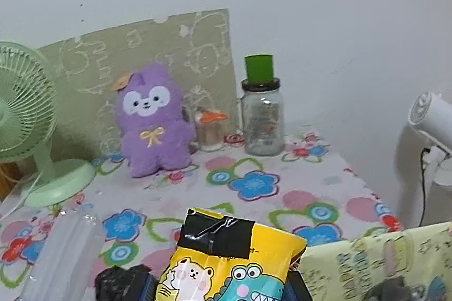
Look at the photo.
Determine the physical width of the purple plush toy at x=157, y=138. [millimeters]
126
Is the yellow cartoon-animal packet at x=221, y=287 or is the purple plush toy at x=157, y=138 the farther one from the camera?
purple plush toy
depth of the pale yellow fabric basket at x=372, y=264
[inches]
10.0
